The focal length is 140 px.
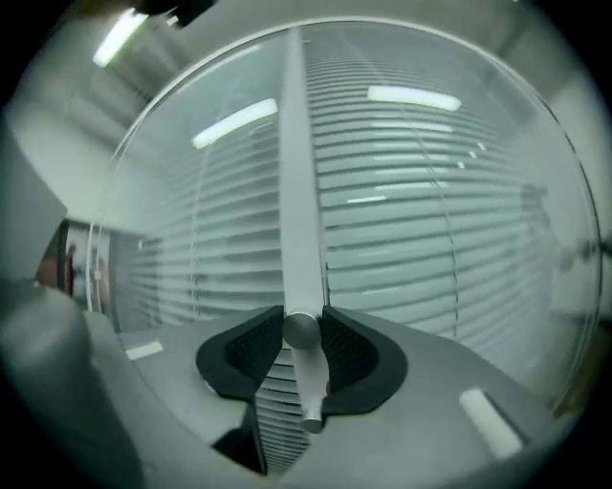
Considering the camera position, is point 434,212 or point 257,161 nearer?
point 434,212

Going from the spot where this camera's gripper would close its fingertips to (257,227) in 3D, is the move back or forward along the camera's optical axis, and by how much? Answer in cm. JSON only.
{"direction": "forward", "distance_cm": 4.4}

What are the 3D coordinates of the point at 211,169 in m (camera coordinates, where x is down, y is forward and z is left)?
(-0.109, 0.184, 0.144)

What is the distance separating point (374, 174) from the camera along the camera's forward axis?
0.397ft

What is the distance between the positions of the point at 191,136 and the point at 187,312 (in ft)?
1.136

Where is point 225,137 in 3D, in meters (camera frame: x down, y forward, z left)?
(-0.173, 0.191, 0.134)

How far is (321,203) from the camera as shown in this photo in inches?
5.08

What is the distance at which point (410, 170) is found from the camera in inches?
4.47

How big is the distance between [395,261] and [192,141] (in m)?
0.393

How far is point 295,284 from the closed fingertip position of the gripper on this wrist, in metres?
0.020

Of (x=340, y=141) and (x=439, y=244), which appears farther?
(x=340, y=141)

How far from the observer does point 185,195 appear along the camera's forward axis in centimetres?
19.4

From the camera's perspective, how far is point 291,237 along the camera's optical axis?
0.120m

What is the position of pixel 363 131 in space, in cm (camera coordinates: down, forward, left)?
(-12.1, 13.0, -6.3)

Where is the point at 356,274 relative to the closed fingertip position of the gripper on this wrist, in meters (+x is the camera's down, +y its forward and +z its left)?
(-0.025, 0.008, -0.048)

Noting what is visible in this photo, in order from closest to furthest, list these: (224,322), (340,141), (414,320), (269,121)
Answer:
(224,322)
(414,320)
(340,141)
(269,121)

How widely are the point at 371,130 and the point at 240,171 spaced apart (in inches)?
6.53

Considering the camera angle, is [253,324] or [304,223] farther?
[304,223]

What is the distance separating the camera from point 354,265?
0.115 m

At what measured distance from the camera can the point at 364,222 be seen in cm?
11.8

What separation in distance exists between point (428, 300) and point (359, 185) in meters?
0.119

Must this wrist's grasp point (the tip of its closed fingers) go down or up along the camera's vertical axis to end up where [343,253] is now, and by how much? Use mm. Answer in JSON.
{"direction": "up", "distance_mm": 42}

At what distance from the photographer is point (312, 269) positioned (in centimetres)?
11.7

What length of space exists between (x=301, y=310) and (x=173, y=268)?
0.221 metres

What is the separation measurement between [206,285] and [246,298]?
2.61 inches

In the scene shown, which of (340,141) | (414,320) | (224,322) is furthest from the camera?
(340,141)

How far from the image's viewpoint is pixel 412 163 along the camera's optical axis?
4.48 inches
